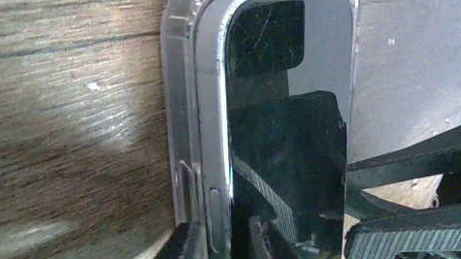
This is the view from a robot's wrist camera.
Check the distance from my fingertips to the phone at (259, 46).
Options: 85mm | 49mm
49mm
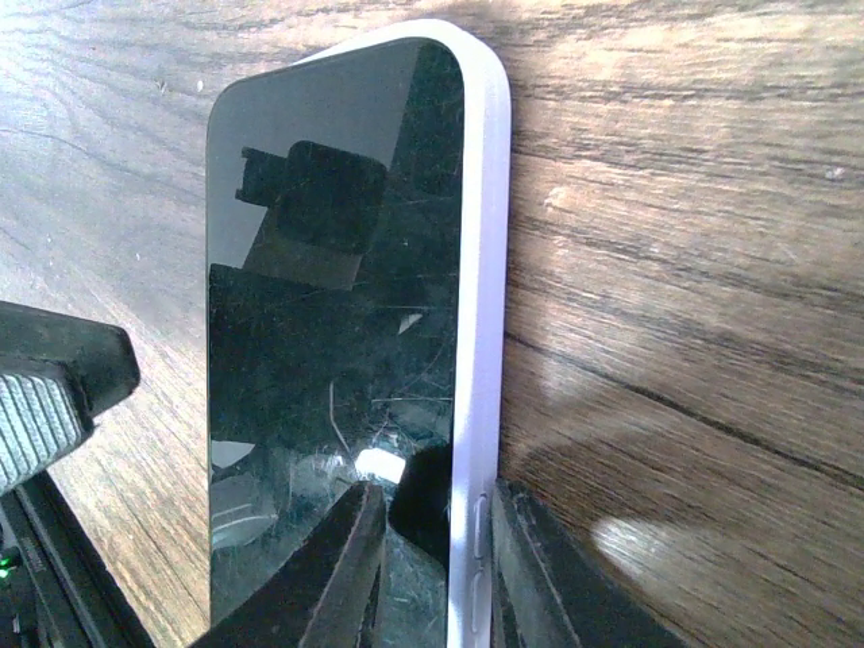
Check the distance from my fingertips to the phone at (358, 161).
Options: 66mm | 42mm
66mm
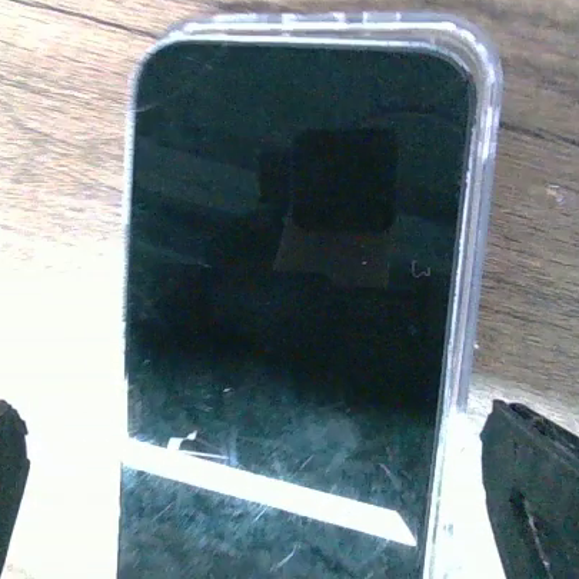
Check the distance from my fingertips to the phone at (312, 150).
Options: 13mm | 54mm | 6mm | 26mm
54mm
